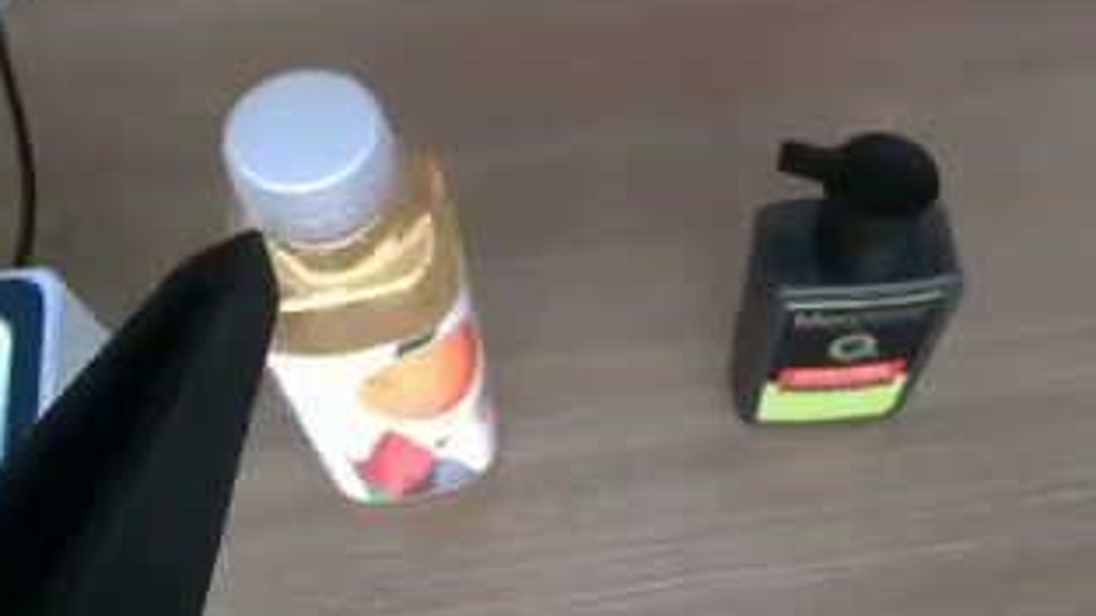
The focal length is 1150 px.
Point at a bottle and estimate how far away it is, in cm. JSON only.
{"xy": [810, 292], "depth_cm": 35.9}
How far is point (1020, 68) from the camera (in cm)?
53.2
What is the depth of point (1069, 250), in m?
0.482
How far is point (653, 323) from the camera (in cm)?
46.3
